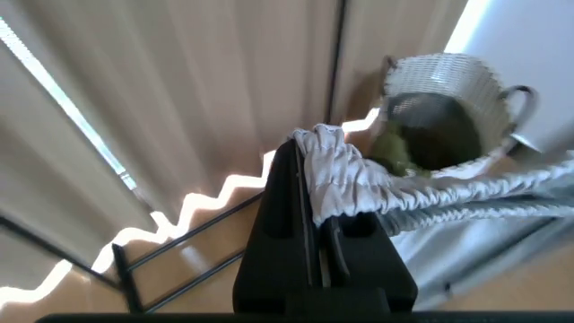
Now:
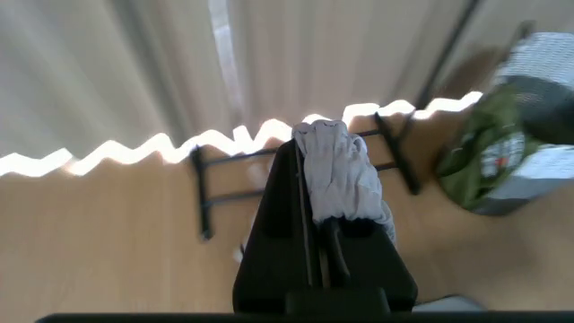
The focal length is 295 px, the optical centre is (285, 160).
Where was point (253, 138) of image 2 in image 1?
[175, 222]
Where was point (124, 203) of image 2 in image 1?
out of view
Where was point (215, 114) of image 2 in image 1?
[126, 212]
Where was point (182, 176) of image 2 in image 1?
[108, 289]
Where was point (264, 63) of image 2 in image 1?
[159, 151]
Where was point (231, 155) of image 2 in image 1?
[161, 244]
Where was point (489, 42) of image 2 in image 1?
[368, 68]
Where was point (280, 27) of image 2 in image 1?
[162, 116]
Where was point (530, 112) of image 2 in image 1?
[422, 119]
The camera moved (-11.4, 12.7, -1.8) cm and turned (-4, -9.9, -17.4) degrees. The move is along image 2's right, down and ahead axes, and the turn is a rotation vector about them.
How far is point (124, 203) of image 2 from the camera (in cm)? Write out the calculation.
Match in image 1: out of view, so can't triangulate
Estimated depth ≈ 102.6 cm
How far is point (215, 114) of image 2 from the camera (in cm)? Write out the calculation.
Match in image 1: (126, 212)
Lens distortion: small
Corrected for the turn = (126, 212) rotated by (4, 9.9, 17.4) degrees = (182, 150)
Parallax in y = 150 - 114 = 36 px
Pixels from centre = 150 - 160 = -10 px
Depth = (focal length * move down - pixels from centre * move ahead) / parallax = (295 * 12.7 - (-10) * (-1.8)) / 36 = (3746.5 - 18) / 36 = 3728.5 / 36 = 103.6 cm
